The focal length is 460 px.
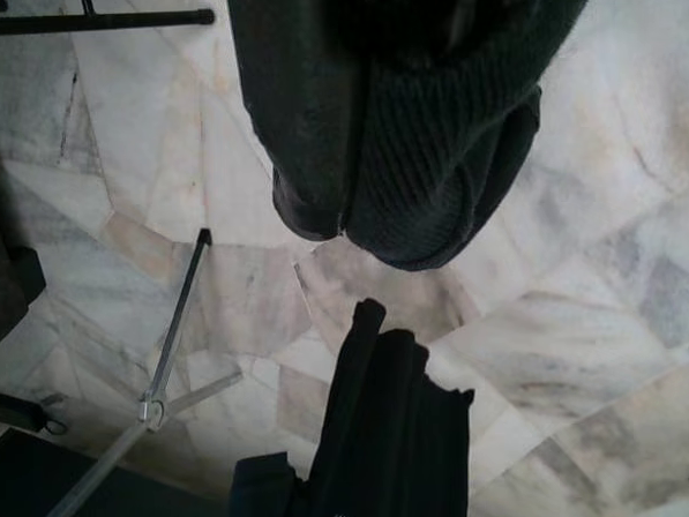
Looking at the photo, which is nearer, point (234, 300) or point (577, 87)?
point (577, 87)

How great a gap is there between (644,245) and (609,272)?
2.58 inches

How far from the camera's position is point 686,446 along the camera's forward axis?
34.68 inches

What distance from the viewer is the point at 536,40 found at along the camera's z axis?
72mm

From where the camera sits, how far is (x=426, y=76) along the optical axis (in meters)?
0.074

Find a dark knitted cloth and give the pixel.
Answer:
[431,157]

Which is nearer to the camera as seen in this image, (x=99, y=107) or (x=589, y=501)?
(x=99, y=107)

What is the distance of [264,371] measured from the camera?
110.7 cm

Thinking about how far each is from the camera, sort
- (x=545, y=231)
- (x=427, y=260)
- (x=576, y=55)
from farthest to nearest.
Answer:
(x=545, y=231) > (x=576, y=55) > (x=427, y=260)

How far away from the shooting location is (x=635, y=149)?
65.9 cm

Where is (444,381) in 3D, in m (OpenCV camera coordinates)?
(0.209, 0.257, 0.959)

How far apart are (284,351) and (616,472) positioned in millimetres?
757

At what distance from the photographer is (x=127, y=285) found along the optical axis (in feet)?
3.576

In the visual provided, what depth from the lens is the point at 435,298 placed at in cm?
86.6

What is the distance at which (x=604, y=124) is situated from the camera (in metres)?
0.654

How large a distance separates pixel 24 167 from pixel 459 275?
94.1cm

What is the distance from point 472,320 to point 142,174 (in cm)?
70.4

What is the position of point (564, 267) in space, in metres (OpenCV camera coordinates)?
(0.367, 0.014, 0.767)
